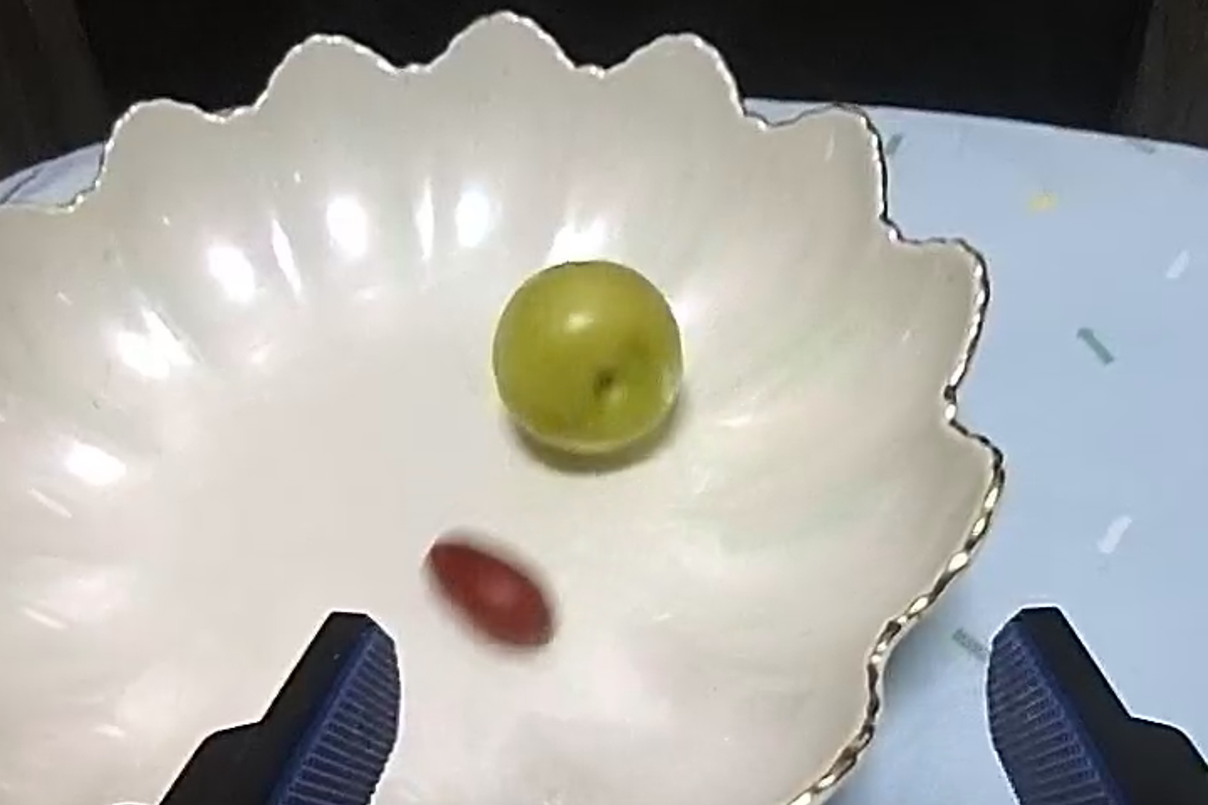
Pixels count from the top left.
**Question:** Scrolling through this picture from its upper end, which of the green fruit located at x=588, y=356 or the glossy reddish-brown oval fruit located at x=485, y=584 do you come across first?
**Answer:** the green fruit

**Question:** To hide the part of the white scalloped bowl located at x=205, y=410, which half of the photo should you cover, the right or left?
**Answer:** left

